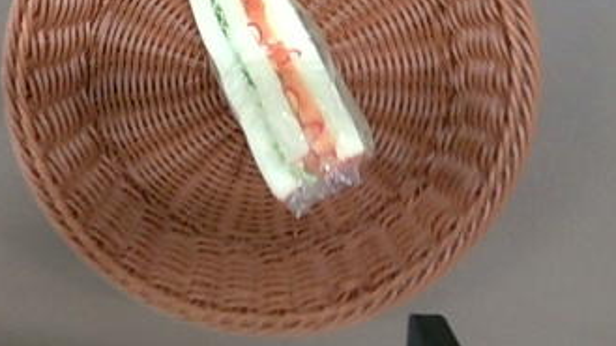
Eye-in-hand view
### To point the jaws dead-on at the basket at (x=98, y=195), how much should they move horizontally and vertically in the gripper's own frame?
Move 0.079 metres left and 0.055 metres down.

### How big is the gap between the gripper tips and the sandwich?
0.199 metres from the fingertips.

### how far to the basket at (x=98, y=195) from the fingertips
0.284 metres, roughly.

